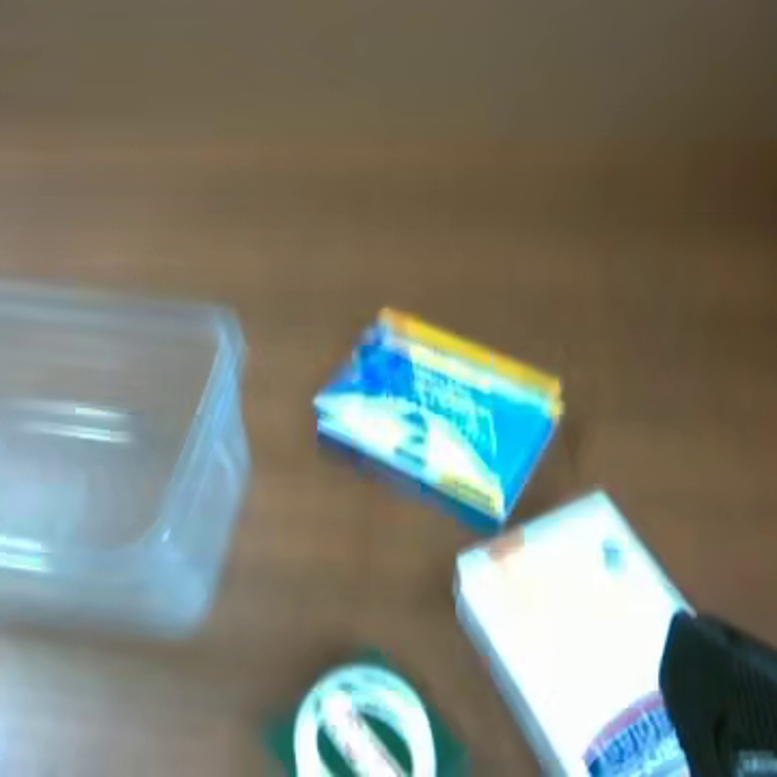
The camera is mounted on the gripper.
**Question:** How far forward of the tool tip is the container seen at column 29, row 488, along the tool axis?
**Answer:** around 10.2in

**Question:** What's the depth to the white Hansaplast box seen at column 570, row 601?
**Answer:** around 11.8in

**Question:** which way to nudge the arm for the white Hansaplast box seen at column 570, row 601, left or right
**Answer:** right

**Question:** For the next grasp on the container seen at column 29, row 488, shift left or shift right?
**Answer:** left

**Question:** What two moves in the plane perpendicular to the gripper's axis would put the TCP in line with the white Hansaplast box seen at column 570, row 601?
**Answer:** 3.8in to the right and 5.4in down

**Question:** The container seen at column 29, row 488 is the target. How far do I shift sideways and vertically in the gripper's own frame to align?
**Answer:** 7.0in to the left and 5.6in down

